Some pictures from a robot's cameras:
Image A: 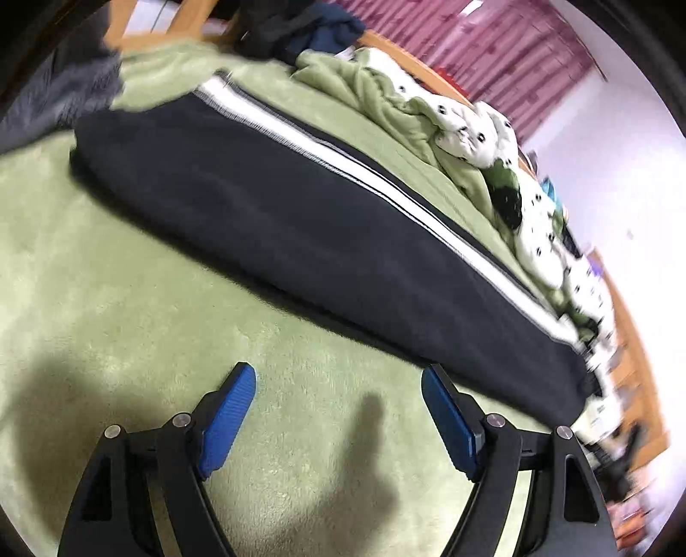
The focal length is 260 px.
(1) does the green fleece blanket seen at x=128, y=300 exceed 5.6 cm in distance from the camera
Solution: Yes
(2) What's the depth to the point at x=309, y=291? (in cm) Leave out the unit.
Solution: 13.0
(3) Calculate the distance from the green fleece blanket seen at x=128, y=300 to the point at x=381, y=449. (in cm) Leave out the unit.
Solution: 13.7
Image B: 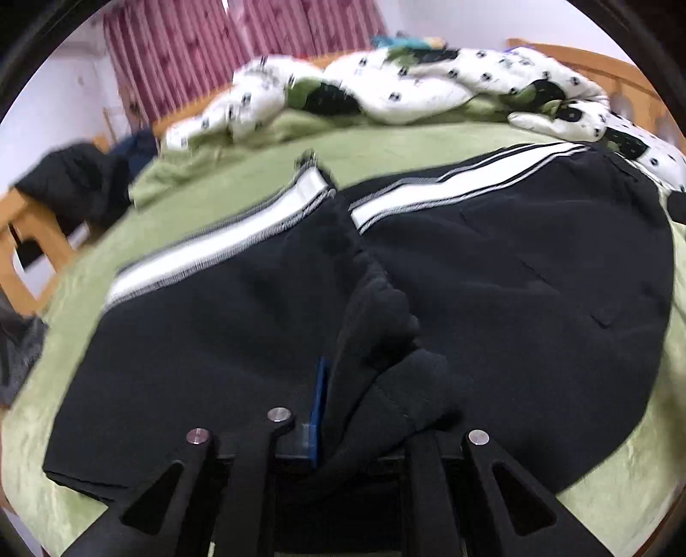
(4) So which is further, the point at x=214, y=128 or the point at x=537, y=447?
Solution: point at x=214, y=128
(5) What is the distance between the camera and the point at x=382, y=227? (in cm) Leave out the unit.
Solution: 19.2
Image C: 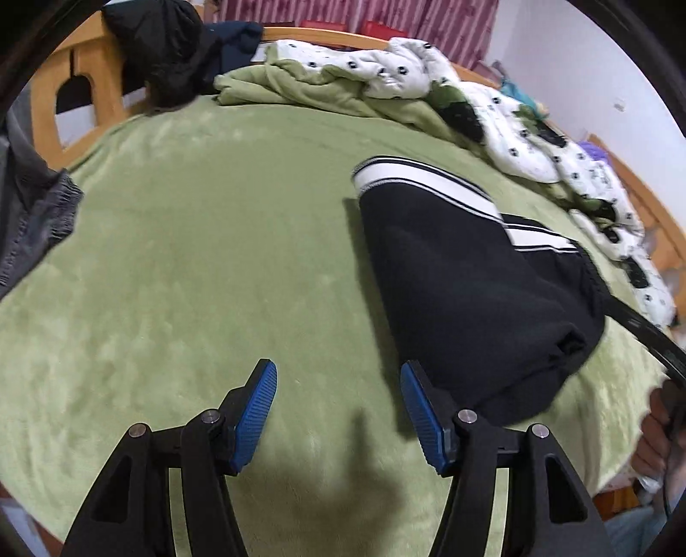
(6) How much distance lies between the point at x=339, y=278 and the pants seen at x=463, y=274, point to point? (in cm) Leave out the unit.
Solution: 10.7
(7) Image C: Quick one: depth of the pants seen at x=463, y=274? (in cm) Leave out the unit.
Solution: 19.9
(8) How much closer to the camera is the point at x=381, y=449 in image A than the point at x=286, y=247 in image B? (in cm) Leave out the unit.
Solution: 6.0
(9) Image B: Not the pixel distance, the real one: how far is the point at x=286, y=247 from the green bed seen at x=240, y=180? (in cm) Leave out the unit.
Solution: 36.4
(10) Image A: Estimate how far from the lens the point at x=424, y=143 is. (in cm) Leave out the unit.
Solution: 55.3
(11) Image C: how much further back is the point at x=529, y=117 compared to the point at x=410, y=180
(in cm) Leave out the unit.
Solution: 26.7
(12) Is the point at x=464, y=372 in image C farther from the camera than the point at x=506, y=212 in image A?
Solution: No
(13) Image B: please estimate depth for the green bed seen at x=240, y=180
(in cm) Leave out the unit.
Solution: 44.6
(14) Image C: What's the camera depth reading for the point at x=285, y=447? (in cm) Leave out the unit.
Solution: 14.3
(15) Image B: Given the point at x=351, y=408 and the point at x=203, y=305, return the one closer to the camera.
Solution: point at x=351, y=408
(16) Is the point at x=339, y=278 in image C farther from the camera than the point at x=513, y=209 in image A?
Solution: No
